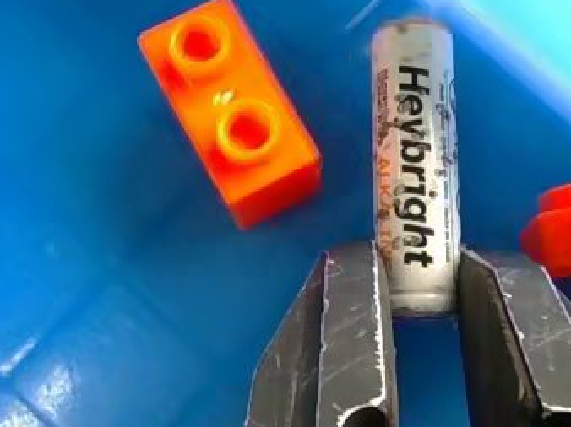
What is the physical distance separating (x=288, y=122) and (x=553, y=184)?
47 mm

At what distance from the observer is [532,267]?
0.090 meters

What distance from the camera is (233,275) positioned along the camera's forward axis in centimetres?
11.3

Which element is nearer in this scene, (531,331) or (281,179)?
(531,331)

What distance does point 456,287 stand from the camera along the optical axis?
0.319ft

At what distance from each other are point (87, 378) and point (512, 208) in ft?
0.249

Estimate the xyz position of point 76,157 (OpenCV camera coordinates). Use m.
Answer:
(-0.035, -0.009, 0.120)

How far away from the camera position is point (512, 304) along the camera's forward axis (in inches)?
3.12

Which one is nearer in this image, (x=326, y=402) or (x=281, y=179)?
(x=326, y=402)

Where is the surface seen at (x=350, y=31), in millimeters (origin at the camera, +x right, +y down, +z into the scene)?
(12, -33, 122)

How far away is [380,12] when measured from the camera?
0.122 metres

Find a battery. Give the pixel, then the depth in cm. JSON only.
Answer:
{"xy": [413, 166], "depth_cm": 10.1}

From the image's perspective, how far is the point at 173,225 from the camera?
0.116 meters

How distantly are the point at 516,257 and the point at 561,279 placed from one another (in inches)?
0.75

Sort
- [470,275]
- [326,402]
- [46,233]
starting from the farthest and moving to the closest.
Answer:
[46,233] > [470,275] > [326,402]

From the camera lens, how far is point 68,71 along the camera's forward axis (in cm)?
12.5

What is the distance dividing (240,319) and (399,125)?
4.1 centimetres

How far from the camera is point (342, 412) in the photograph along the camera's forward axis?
0.063 metres
